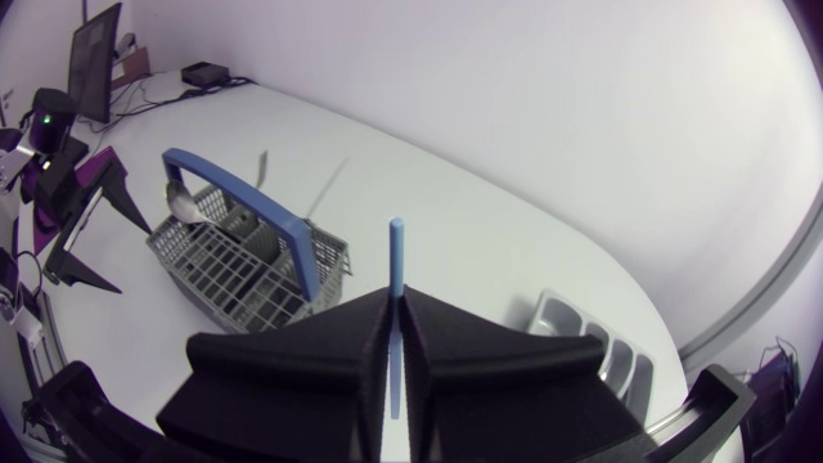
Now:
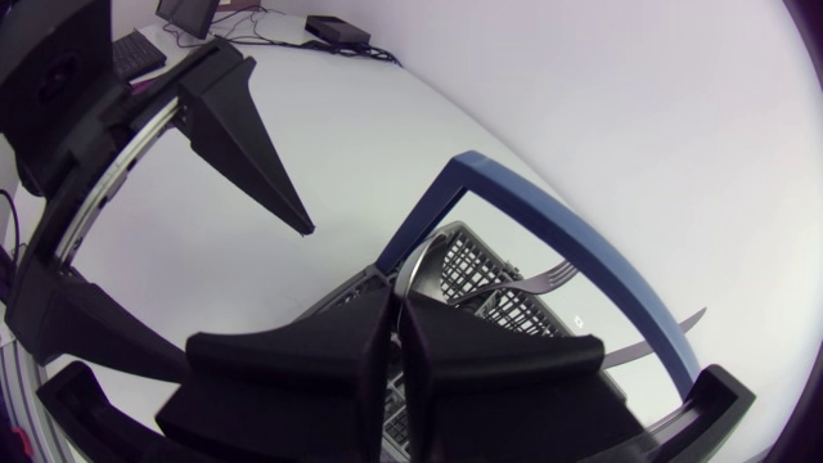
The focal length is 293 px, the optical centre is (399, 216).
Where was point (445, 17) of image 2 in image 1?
[272, 34]
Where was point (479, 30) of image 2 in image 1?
[295, 34]
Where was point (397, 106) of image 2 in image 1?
[248, 118]
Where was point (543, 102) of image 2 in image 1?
[353, 69]
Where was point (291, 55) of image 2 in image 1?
[173, 110]
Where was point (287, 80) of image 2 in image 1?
[170, 131]
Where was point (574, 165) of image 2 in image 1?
[392, 106]
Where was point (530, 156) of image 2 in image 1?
[360, 114]
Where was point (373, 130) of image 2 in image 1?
[227, 144]
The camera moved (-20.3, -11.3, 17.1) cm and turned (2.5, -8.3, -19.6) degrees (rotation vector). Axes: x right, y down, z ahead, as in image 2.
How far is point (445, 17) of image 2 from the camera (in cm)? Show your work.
Same point in image 1: (272, 34)
Lens distortion: too large to triangulate
Depth ≈ 63.2 cm
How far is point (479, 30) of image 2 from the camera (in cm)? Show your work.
Same point in image 1: (295, 34)
Lens distortion: too large to triangulate
Depth ≈ 58.6 cm
